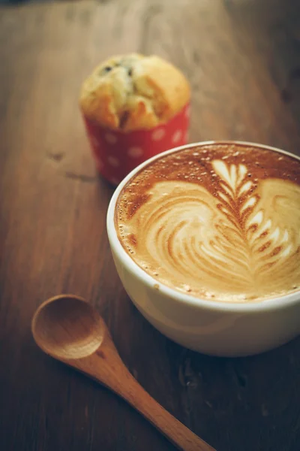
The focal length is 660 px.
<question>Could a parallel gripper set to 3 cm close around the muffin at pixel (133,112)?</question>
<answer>nope</answer>
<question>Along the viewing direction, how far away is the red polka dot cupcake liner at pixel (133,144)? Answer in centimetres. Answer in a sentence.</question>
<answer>From the lens, the red polka dot cupcake liner at pixel (133,144) is about 35.0 cm away.</answer>
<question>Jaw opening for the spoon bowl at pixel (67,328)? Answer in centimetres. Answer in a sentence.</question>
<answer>The width of the spoon bowl at pixel (67,328) is 3.3 cm.</answer>
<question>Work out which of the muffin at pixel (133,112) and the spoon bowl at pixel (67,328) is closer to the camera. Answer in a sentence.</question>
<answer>In the depth comparison of the muffin at pixel (133,112) and the spoon bowl at pixel (67,328), the closer one is the spoon bowl.</answer>
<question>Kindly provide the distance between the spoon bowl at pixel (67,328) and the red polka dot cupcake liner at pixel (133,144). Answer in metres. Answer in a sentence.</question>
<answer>The estimated distance from the red polka dot cupcake liner at pixel (133,144) to the spoon bowl at pixel (67,328) is 0.107 m.</answer>
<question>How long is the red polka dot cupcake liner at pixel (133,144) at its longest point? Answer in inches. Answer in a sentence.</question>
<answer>At its longest, the red polka dot cupcake liner at pixel (133,144) measures roughly 2.1 in.</answer>
